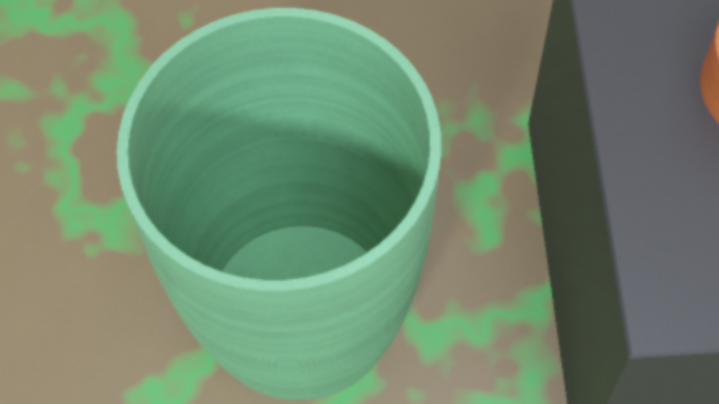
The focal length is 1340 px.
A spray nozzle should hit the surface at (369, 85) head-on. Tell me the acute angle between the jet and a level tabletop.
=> 1 deg
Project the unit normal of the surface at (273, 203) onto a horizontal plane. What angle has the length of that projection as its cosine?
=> 11 deg
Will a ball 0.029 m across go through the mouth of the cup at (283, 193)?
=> yes
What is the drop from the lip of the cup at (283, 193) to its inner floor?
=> 0.076 m
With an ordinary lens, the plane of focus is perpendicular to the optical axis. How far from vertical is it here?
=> 63 deg
